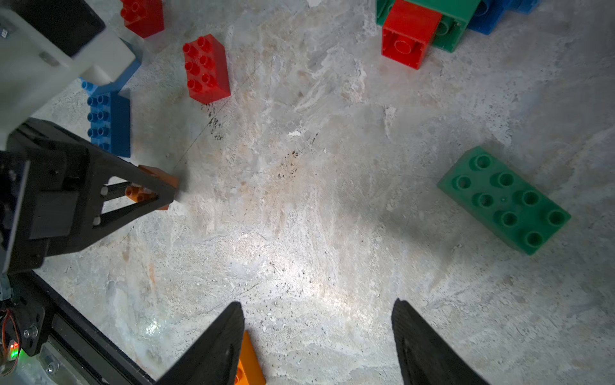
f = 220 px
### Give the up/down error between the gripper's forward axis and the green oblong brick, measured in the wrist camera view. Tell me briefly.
2.2 cm up.

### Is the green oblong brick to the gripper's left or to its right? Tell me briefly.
Pretty sure it's right.

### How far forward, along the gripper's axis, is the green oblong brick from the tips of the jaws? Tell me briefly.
Around 5.7 cm forward.

